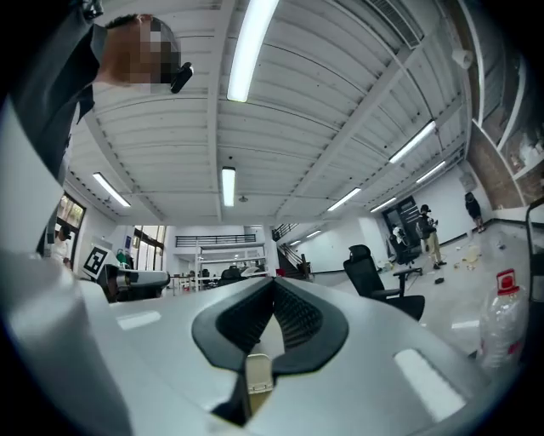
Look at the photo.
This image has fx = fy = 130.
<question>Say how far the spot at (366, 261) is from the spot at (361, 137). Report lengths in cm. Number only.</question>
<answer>217.0</answer>
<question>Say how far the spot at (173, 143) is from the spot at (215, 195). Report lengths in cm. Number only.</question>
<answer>132.9</answer>
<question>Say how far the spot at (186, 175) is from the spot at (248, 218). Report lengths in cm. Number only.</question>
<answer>242.1</answer>
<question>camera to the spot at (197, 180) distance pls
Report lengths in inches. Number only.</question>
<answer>92.1</answer>
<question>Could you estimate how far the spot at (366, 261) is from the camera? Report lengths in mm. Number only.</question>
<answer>1194</answer>
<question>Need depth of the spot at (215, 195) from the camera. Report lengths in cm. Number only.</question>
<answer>262.5</answer>
